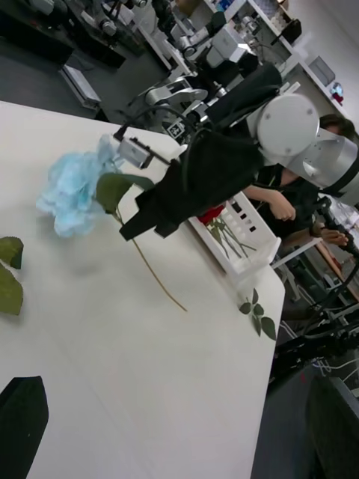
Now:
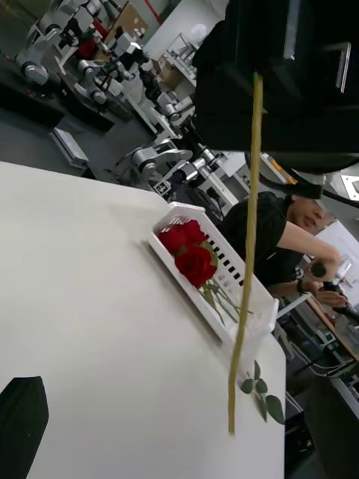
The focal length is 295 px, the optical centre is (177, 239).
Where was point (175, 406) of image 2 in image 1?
[182, 315]
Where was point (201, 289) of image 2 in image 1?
[209, 226]
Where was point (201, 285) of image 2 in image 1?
[209, 222]
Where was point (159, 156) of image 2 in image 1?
[173, 95]
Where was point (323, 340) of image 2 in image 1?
[330, 284]
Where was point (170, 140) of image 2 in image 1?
[184, 78]
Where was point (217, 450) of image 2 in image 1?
[215, 349]
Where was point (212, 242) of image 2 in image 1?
hidden
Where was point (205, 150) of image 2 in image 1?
[220, 89]
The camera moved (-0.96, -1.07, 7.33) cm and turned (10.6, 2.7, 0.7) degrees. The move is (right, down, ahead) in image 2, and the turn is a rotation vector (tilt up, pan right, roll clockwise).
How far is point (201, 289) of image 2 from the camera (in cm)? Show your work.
In image 1: (209, 226)
Lens distortion: small
Without the rotation = (209, 226) rotated by (-10.6, -2.7, -0.7) degrees = (195, 281)
Disparity in y = 281 - 289 = -8 px, too small to triangulate
Estimated depth ≈ 76.0 cm
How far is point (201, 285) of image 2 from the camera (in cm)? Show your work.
In image 1: (209, 222)
Lens distortion: small
Without the rotation = (209, 222) rotated by (-10.6, -2.7, -0.7) degrees = (195, 276)
Disparity in y = 276 - 285 = -9 px, too small to triangulate
Estimated depth ≈ 69.8 cm
